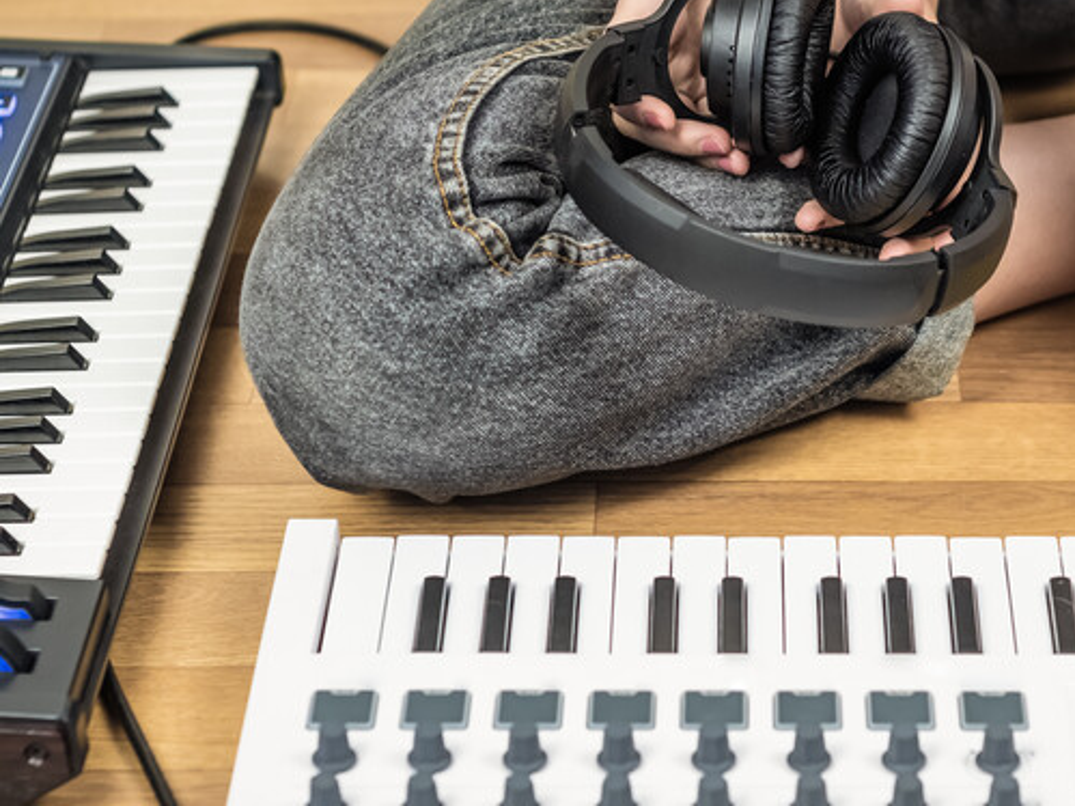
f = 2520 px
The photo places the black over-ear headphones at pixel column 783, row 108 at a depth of 1056 mm.
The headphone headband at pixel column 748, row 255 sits 955 mm from the camera.
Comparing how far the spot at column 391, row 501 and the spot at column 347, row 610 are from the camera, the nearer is the spot at column 347, row 610.
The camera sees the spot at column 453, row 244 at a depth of 1098 mm.
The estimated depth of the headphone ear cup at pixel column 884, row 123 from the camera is 1058 mm.
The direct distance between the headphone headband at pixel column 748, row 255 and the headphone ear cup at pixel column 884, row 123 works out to 130 mm.
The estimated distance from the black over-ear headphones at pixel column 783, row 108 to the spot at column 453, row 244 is 160 mm.
